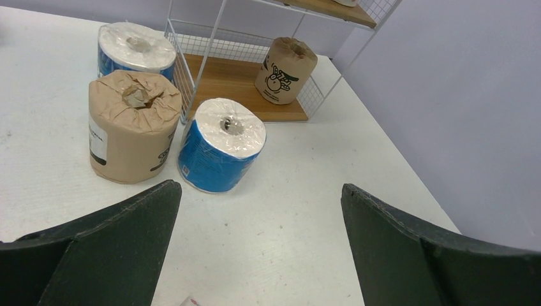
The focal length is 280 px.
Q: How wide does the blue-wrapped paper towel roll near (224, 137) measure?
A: 10.4 cm
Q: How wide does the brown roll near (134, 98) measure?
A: 9.8 cm
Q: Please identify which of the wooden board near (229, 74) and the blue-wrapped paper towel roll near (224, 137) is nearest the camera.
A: The blue-wrapped paper towel roll
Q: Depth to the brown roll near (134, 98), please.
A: 34.2 cm
